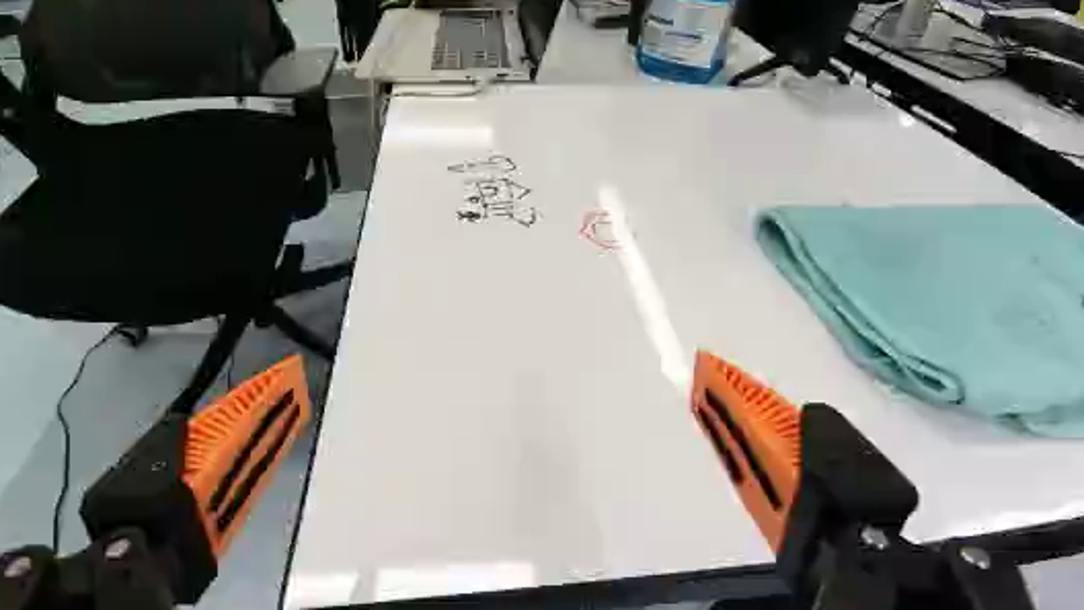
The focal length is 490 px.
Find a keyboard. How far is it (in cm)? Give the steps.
Position in the image: (469, 40)
Edge pixels: (436, 41), (506, 41)
Size in pixels = 506 - 436 = 70 px
Physical size: about 9.9 cm
Depth = focal length * physical size / size in pixels = 490 * 9.9 / 70 = 69.3 cm
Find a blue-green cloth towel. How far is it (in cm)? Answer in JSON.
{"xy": [988, 311], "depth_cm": 28.5}
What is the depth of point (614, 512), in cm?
21.2
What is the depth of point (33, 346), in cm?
126.6
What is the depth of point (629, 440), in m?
0.239
